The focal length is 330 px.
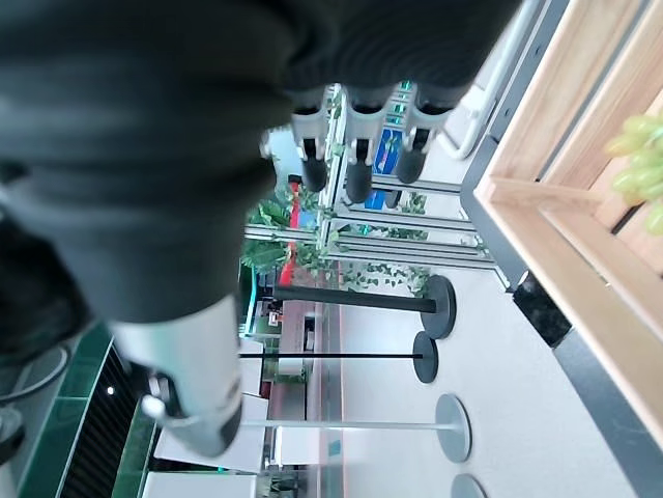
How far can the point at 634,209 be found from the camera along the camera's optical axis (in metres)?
0.292

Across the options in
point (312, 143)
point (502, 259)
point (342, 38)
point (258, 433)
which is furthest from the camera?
point (258, 433)

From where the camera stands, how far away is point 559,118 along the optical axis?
1.007 feet

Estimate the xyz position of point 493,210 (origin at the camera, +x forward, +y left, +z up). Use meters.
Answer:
(0.310, -0.167, 0.052)

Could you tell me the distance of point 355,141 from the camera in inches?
6.20

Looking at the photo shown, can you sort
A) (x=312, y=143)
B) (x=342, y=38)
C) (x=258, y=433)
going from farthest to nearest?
1. (x=258, y=433)
2. (x=312, y=143)
3. (x=342, y=38)

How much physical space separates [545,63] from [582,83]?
1.64 inches

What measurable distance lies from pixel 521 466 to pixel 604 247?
3.544 feet

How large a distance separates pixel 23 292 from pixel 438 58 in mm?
138

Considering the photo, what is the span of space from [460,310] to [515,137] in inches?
53.05

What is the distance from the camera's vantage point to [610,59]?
27.9 cm

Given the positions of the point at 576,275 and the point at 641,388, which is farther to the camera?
the point at 576,275

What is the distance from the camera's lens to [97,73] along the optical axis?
0.040m

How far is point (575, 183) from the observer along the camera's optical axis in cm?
33.6

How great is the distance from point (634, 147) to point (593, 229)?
3.00 inches

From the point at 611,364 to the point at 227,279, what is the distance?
0.703 ft

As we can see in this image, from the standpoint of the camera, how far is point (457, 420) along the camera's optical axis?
54.93 inches

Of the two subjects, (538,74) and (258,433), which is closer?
(538,74)

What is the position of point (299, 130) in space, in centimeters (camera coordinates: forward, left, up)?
(15.3, 0.8, 6.3)

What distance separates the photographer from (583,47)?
0.273 meters

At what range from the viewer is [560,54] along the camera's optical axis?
0.908 feet

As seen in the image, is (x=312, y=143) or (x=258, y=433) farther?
(x=258, y=433)

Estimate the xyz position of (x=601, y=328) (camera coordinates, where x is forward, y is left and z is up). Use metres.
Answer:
(0.198, -0.172, -0.038)
